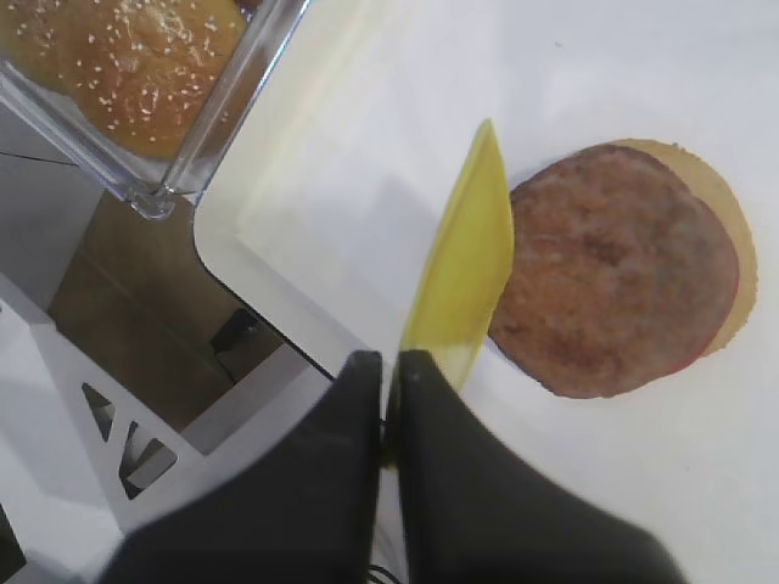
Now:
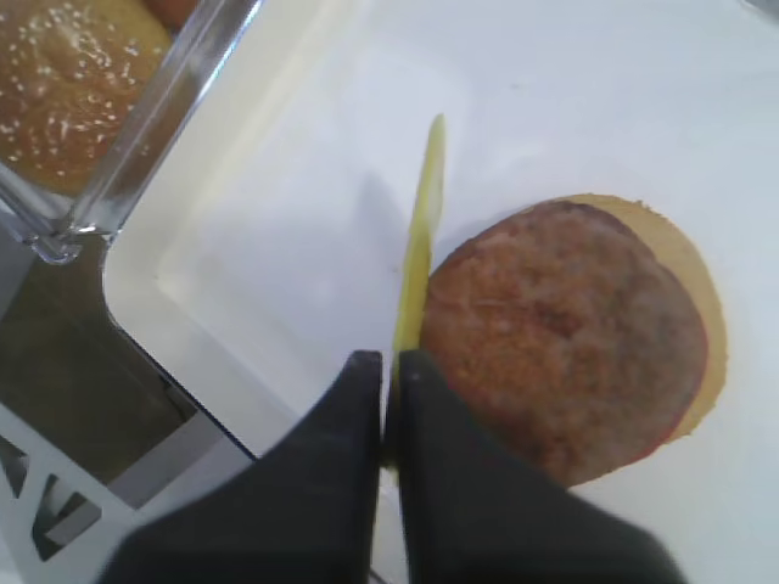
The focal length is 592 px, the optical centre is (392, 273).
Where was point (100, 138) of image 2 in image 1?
[186, 106]
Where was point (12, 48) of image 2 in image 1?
[109, 27]
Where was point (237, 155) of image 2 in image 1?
[304, 117]
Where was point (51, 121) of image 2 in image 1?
[144, 92]
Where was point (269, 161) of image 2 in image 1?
[333, 122]
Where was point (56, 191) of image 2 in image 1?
[149, 156]
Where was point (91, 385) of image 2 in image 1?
[146, 349]
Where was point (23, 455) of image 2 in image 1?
[109, 404]
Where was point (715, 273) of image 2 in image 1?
[747, 204]
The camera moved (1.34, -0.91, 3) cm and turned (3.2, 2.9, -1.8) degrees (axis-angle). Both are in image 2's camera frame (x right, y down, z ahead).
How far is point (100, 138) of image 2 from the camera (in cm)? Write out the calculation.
In image 1: (186, 106)
Lens distortion: small
Corrected for the turn = (186, 106) rotated by (-3.2, -2.9, 1.8) degrees = (160, 132)
Shift in x = 160 - 100 = 60 px
Pixels from centre = 160 - 392 = -232 px
Depth = (focal length · move right - pixels from centre · move ahead) / shift = (592 · 1.34 - (-232) · 3) / 60 = (793.28 - (-696)) / 60 = 1489.28 / 60 = 24.8 cm
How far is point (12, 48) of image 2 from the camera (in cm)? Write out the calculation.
In image 1: (109, 27)
Lens distortion: small
Corrected for the turn = (109, 27) rotated by (-3.2, -2.9, 1.8) degrees = (85, 50)
Shift in x = 85 - 12 = 73 px
Pixels from centre = 85 - 392 = -307 px
Depth = (focal length · move right - pixels from centre · move ahead) / shift = (592 · 1.34 - (-307) · 3) / 73 = (793.28 - (-921)) / 73 = 1714.28 / 73 = 23.5 cm
